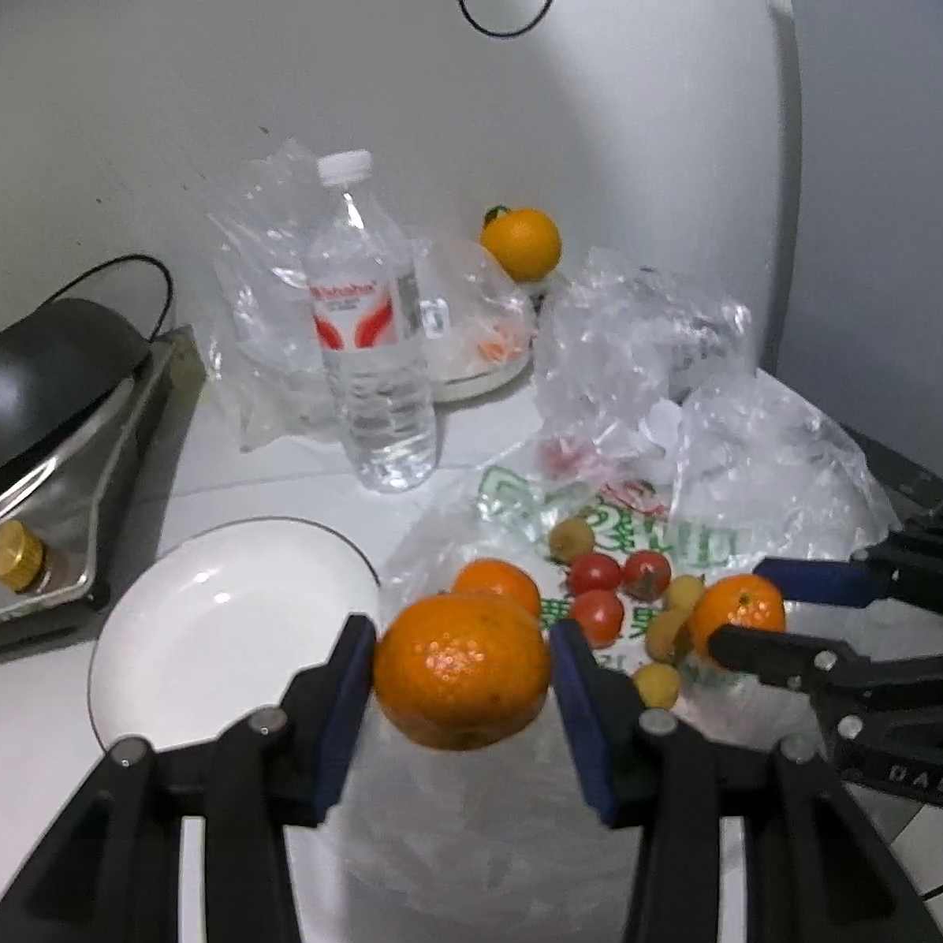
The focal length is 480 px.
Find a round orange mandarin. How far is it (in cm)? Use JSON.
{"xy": [462, 682], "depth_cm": 9.9}
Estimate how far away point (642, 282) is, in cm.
27.1
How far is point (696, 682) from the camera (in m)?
0.209
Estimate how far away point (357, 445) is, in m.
0.320
